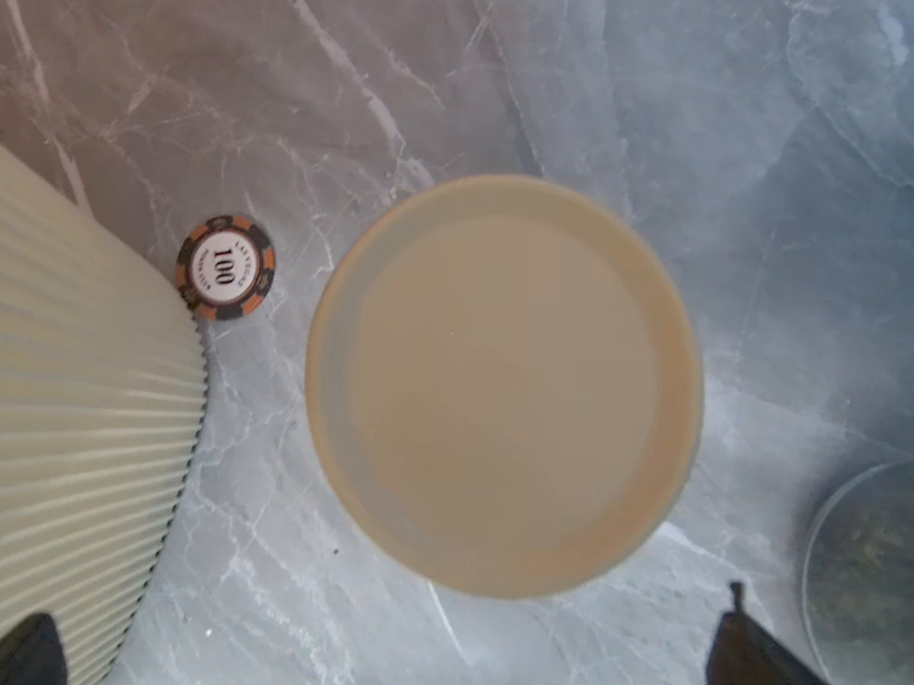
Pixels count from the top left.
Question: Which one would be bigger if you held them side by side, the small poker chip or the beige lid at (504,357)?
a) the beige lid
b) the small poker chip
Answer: a) the beige lid

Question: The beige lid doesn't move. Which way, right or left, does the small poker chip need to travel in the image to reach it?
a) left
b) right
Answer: b) right

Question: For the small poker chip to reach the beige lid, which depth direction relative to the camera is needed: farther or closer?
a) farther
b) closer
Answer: b) closer

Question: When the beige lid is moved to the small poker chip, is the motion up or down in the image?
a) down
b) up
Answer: b) up

